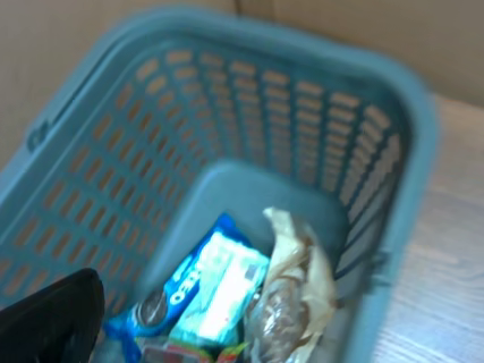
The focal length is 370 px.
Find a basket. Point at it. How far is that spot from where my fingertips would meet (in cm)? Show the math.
Where the fingertips would meet: at (288, 290), depth ≈ 9.5 cm
Basket: at (218, 114), depth ≈ 45.9 cm
Forward = object depth - fingertip depth = 45.9 - 9.5 = 36.4 cm
Right of the fingertips ≈ -9.1 cm
Down from the fingertips ≈ -9.1 cm
Straight-line distance = sqrt(forward^2 + right^2 + down^2) = sqrt(36.4^2 + (-9.1)^2 + (-9.1)^2) = 38.6 cm
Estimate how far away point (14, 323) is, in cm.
6.6
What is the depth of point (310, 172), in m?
0.485
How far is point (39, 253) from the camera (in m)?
0.328
